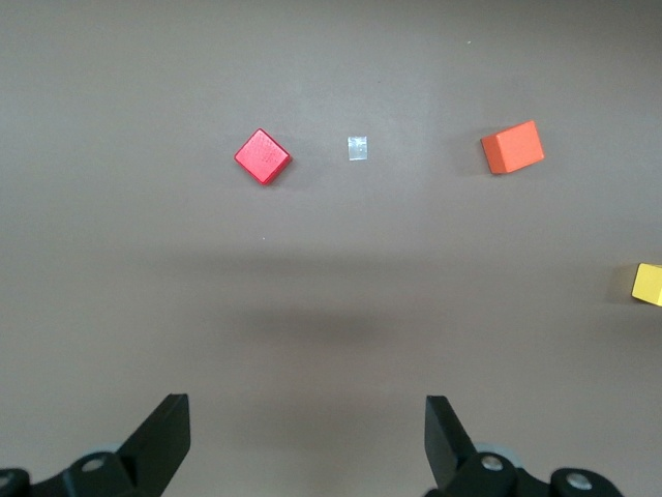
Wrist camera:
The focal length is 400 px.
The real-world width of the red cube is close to 0.054 m.
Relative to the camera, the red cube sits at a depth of 0.492 m.
